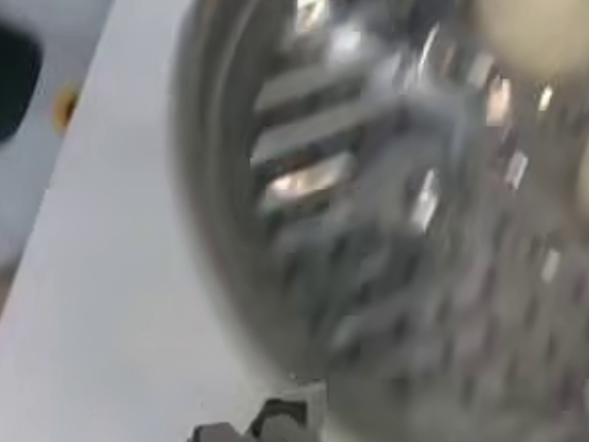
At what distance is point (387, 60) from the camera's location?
0.33 metres

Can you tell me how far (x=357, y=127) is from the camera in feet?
1.07

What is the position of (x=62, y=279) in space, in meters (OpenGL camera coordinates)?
(-0.150, -0.039, -0.469)

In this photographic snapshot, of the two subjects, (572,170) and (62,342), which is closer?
(572,170)

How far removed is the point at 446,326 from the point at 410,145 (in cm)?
9.3

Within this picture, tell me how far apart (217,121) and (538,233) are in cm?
16.9

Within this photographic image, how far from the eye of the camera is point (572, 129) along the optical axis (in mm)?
323

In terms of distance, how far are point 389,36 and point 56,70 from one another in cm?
78.4

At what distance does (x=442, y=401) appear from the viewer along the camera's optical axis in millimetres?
317

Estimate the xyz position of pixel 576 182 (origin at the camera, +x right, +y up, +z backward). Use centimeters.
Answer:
(14.7, 2.1, -32.1)

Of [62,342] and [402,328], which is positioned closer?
[402,328]

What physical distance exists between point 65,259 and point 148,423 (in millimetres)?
122

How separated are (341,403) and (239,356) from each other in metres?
0.17

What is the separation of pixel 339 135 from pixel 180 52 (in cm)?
9.6

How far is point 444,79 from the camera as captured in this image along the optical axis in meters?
0.33

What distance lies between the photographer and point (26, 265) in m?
0.47

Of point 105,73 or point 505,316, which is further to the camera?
point 105,73

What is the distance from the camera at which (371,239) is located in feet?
1.05

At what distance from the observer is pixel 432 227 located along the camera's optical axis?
1.052 ft

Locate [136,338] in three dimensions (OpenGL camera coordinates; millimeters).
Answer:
(-103, -79, -464)

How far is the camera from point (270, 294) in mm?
318
